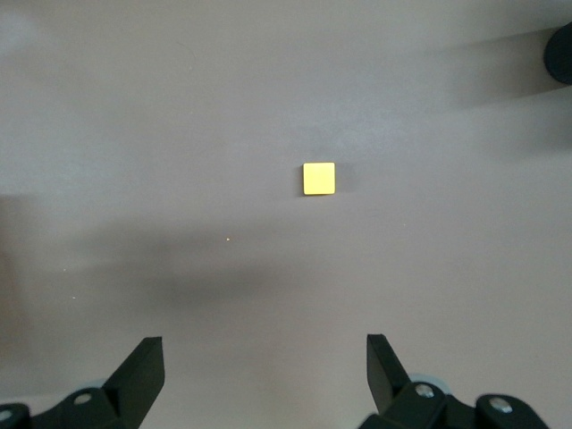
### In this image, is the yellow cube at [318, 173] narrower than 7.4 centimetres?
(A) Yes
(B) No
A

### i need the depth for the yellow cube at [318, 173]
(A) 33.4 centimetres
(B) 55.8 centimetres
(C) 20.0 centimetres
B

